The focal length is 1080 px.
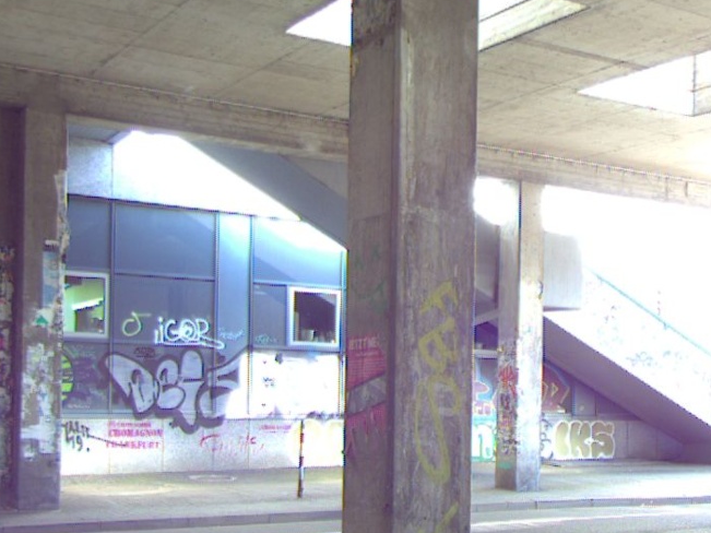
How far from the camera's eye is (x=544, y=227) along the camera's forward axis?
17.0 m

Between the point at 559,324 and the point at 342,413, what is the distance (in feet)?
45.1

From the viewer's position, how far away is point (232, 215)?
17706 millimetres

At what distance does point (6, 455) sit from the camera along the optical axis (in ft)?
40.3

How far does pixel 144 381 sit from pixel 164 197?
280cm

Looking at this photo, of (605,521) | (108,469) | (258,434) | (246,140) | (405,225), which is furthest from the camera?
(258,434)

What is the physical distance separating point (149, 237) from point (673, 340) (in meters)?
9.78

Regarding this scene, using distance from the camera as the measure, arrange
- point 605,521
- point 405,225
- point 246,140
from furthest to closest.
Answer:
point 246,140 → point 605,521 → point 405,225

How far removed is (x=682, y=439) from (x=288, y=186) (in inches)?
423

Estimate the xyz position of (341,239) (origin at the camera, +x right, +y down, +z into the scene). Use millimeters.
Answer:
(-69, -125, 5589)

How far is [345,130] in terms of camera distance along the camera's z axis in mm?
5608

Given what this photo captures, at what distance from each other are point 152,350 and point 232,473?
2.35m

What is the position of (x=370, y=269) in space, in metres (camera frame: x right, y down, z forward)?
(0.08, 0.02, 5.32)

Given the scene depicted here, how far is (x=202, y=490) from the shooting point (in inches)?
540

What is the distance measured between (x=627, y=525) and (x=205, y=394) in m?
8.05

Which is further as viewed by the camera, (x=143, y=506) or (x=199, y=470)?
(x=199, y=470)

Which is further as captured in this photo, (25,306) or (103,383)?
(103,383)

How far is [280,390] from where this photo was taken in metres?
17.9

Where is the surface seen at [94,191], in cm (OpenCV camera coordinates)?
(-395, -107, 1667)

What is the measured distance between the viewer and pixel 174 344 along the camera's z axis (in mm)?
17045

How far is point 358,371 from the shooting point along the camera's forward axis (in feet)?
17.7

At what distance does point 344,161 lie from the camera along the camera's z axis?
5.61 m

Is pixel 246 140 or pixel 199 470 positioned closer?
pixel 246 140
